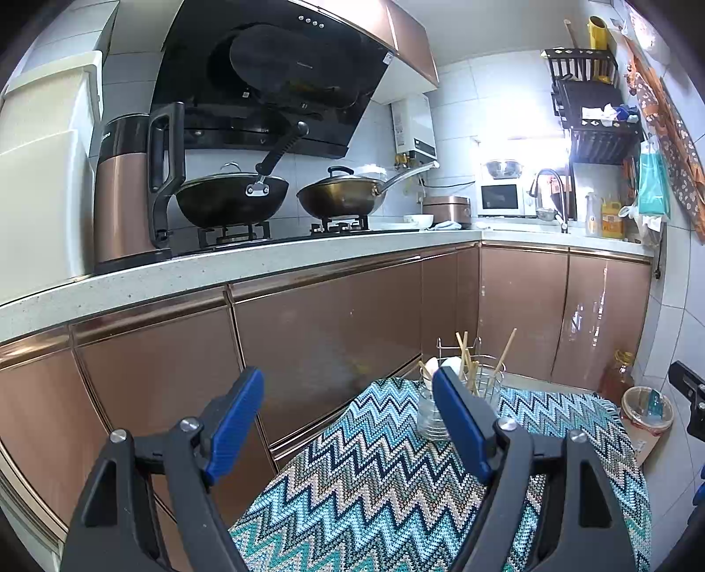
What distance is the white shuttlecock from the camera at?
I don't see a white shuttlecock.
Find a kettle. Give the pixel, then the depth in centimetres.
x=128, y=193, 28.2cm
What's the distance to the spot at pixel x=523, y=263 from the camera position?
The camera is 104.6cm from the spot at pixel x=523, y=263.
